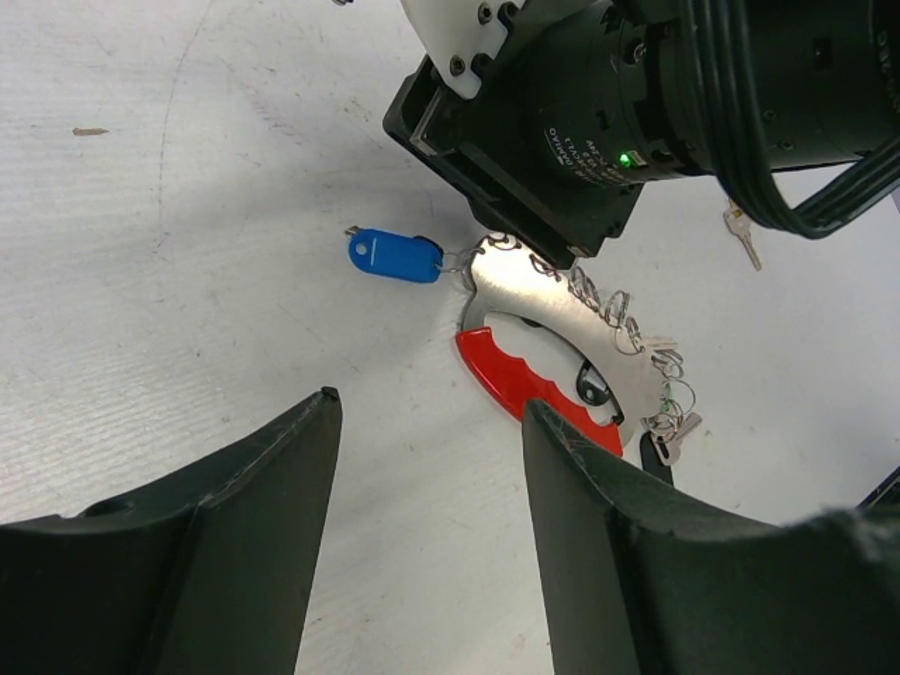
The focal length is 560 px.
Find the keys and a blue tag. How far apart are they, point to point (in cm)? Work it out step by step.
Keys: pixel (672, 422), depth ≈ 34.4 cm
Blue tag: pixel (397, 256), depth ≈ 27.2 cm
Difference across the image ≈ 18.9 cm
Depth difference = 34.4 − 27.2 = 7.2 cm
Distance = √(difference across the image² + depth difference²) = √(18.9² + 7.2²) = 20.2 cm
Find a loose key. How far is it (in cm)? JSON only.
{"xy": [741, 232], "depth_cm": 43.1}
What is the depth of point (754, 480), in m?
0.368
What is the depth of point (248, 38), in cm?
27.3
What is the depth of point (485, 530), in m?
0.267
